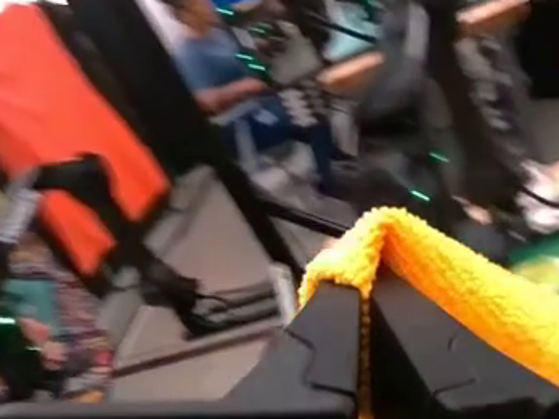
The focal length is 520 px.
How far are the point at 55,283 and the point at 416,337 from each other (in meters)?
3.20

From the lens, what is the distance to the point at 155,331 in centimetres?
304.3

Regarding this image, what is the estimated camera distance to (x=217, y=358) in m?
2.52

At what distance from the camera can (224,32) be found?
269.4 cm

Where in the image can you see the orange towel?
[395, 238]

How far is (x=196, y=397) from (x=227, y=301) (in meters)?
1.45

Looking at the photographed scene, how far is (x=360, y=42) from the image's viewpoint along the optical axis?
2.25 metres

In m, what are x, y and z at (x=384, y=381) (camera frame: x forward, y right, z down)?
(0.081, 0.017, 0.027)

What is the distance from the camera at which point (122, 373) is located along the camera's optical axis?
2831 millimetres

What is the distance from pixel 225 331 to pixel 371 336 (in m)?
0.99

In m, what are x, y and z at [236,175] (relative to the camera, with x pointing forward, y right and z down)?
(0.813, -0.064, -0.052)

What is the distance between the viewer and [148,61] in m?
0.74

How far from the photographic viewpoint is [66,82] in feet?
11.30

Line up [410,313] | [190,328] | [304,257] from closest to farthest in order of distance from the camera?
[410,313], [304,257], [190,328]

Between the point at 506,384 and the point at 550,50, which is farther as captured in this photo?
the point at 550,50

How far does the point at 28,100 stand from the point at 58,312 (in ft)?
4.12

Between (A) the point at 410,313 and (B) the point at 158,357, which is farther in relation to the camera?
(B) the point at 158,357

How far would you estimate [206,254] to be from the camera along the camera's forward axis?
11.323ft
